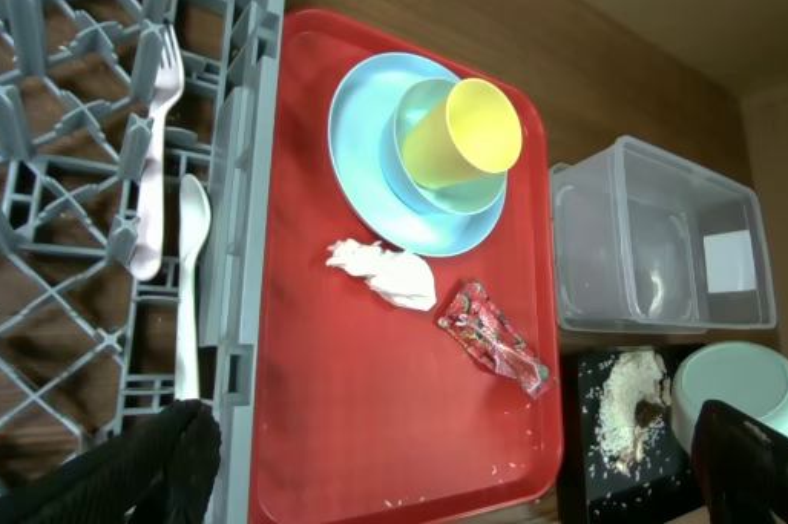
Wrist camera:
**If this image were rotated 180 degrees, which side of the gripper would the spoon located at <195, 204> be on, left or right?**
Right.

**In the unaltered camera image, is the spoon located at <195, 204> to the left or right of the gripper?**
Left.

